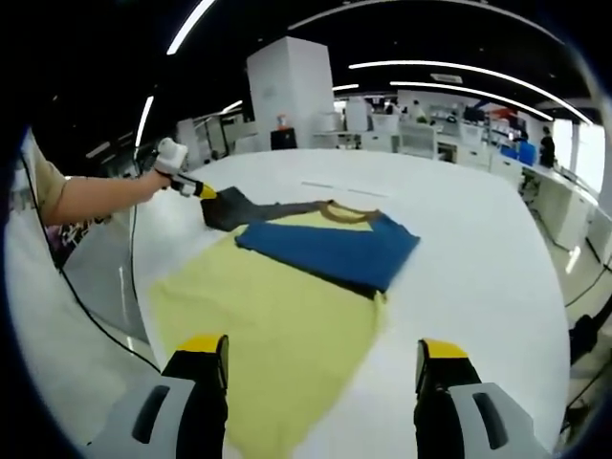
From the viewpoint of this photo, point x=320, y=70 is 258.6 cm away.
From the lens, point x=217, y=212 is about 45.1 cm away.
The camera's distance to point x=350, y=125 comes out to 227.6 cm.
